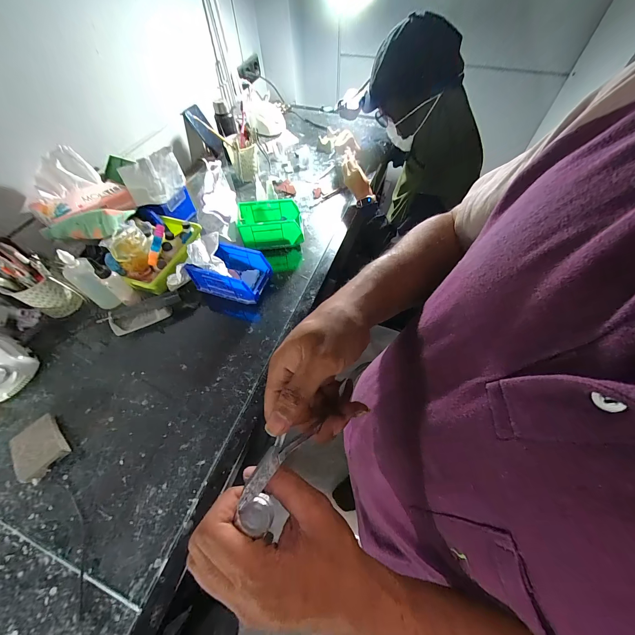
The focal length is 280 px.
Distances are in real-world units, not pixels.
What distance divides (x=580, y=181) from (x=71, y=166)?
86.3 centimetres

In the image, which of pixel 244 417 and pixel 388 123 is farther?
pixel 388 123

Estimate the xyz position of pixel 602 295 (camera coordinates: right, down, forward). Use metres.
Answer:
(0.136, -0.010, 0.131)

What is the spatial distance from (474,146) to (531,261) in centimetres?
67.7

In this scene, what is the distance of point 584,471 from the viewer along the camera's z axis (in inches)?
4.84

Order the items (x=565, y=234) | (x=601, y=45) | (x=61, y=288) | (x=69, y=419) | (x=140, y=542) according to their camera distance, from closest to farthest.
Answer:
1. (x=565, y=234)
2. (x=140, y=542)
3. (x=69, y=419)
4. (x=61, y=288)
5. (x=601, y=45)

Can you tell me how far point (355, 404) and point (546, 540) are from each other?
0.451 feet

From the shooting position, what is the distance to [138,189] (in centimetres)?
67.0

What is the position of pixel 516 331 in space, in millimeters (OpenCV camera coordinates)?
(117, 8, 163)

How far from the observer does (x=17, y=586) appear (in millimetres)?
402

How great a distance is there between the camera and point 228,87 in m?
1.11

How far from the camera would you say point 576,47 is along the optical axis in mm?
896

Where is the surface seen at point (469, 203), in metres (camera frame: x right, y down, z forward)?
(0.174, -0.131, 0.316)

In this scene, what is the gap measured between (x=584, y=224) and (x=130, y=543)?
0.65 metres

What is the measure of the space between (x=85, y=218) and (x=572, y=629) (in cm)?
85.0

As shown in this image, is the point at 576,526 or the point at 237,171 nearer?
the point at 576,526

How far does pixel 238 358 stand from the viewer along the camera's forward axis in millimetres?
593

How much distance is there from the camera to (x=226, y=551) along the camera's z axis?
0.533 ft

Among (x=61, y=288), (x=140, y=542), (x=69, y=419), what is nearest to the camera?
(x=140, y=542)

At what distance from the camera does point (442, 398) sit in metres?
0.21

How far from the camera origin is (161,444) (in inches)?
19.91

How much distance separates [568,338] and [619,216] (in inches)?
2.56

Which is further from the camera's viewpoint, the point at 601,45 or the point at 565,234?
the point at 601,45
